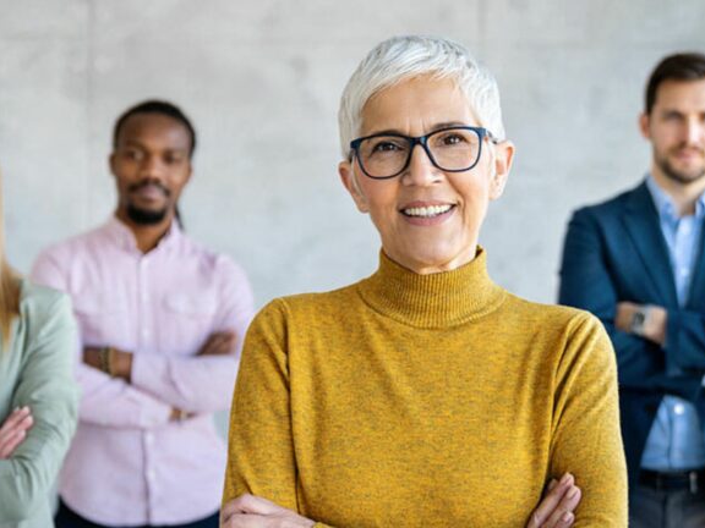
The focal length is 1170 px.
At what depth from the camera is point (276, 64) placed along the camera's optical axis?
5526mm

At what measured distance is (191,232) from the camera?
5.49m

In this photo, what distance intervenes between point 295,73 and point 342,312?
3.71 m

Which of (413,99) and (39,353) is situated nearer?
(413,99)

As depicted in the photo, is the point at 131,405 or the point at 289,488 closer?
the point at 289,488

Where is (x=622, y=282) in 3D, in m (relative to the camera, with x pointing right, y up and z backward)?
(0.75, -0.05, -3.27)

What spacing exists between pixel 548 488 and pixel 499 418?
0.13 m

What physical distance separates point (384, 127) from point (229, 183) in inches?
146

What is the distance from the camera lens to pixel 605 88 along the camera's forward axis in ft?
18.5

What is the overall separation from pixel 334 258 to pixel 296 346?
3649 mm

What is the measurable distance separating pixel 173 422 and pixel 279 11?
2.65 metres

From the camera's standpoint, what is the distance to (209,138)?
5499mm

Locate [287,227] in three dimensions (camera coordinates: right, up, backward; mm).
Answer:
(-312, 172, -5543)

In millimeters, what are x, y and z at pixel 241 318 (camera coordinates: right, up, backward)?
(-350, -172, -3668)

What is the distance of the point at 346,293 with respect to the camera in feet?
6.62

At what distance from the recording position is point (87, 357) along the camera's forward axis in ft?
11.5

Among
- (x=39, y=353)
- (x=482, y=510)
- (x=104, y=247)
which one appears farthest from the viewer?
(x=104, y=247)

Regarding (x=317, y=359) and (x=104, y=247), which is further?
(x=104, y=247)

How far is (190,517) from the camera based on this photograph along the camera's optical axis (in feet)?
11.5

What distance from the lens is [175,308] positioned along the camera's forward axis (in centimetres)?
364

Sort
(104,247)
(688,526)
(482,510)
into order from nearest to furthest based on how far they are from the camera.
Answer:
(482,510)
(688,526)
(104,247)

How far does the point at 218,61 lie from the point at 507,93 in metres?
1.38

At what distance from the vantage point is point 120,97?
5450mm
